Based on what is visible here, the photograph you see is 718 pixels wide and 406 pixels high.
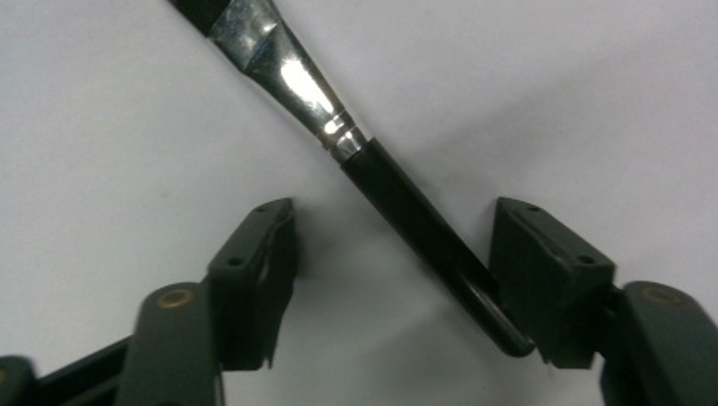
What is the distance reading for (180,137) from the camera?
98 millimetres

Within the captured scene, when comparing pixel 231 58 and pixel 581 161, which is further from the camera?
pixel 581 161

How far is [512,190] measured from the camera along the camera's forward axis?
101mm

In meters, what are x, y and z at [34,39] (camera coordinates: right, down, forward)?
(-0.083, -0.042, 0.093)

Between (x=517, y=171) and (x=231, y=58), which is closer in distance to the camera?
(x=231, y=58)

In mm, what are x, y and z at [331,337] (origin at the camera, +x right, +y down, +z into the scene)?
(-9, 41, 111)

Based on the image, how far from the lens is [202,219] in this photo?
0.10 m

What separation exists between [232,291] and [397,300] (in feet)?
0.19

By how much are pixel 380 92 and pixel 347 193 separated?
0.03 meters

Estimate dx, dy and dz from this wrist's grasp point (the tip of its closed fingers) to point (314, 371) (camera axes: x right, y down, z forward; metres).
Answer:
(-0.024, 0.045, 0.000)

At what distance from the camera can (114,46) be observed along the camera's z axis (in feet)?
0.31

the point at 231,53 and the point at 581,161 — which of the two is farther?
the point at 581,161

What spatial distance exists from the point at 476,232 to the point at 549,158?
2.9 centimetres

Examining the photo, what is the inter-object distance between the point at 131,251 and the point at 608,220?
13.6 cm

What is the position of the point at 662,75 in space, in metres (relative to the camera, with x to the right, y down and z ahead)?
(0.079, -0.034, 0.095)

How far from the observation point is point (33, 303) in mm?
108

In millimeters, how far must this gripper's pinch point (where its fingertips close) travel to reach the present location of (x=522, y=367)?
60

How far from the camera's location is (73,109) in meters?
0.10

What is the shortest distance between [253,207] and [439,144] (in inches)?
2.11

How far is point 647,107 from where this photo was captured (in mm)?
97

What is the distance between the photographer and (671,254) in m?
0.10

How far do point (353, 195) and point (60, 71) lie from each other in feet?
0.27

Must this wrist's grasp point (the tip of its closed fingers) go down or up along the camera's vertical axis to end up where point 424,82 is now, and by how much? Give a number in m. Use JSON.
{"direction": "up", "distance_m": 0.039}

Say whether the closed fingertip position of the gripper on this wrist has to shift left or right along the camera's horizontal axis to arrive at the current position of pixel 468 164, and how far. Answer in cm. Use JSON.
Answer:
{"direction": "right", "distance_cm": 2.0}

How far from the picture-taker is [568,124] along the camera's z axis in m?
0.10
